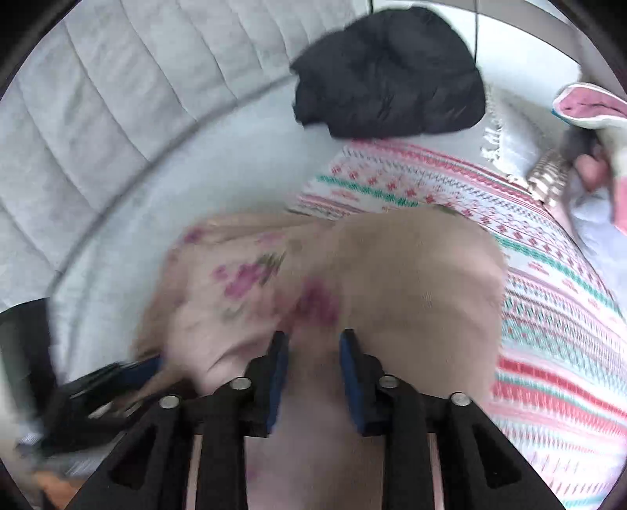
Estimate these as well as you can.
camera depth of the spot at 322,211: 29cm
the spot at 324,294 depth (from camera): 14cm
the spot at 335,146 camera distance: 35cm
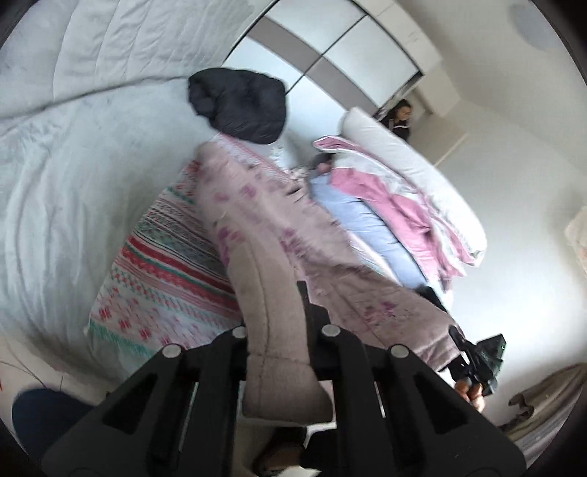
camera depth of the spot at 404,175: 75cm
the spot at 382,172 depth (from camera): 75cm
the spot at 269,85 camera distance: 74cm
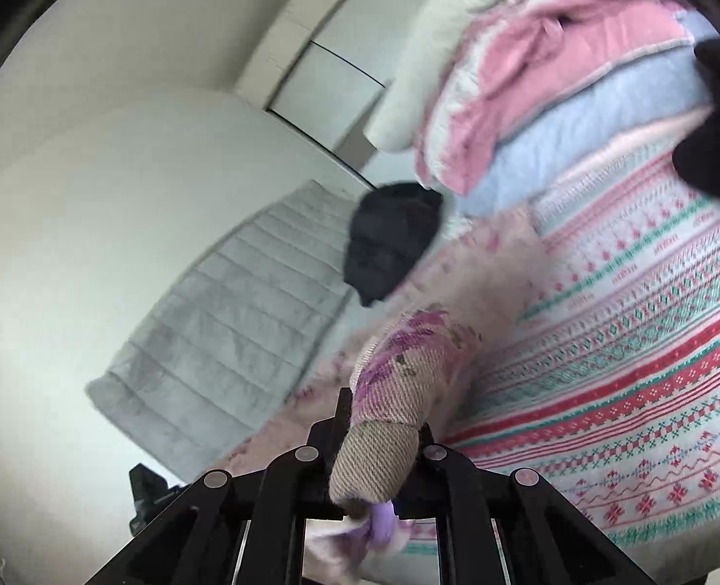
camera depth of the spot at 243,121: 182cm
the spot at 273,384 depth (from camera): 101cm
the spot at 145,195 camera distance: 114cm
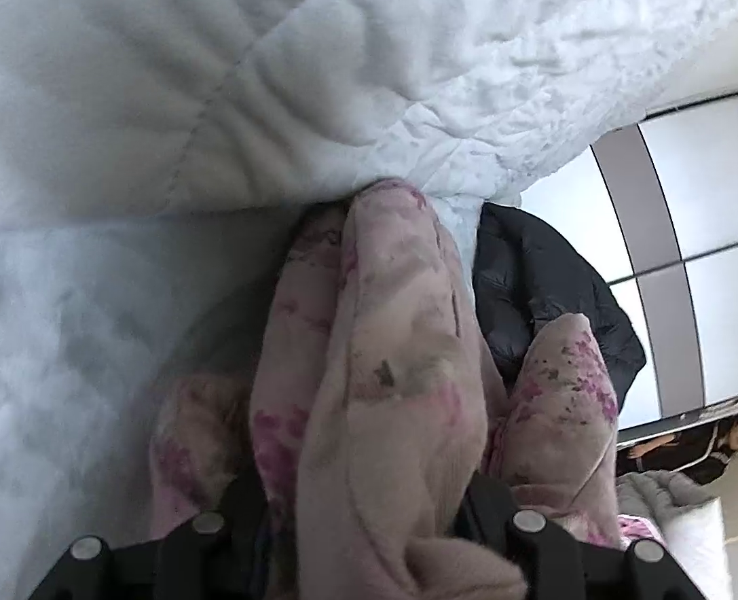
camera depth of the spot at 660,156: 156cm
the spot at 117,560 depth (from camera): 7cm
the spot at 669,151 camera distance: 153cm
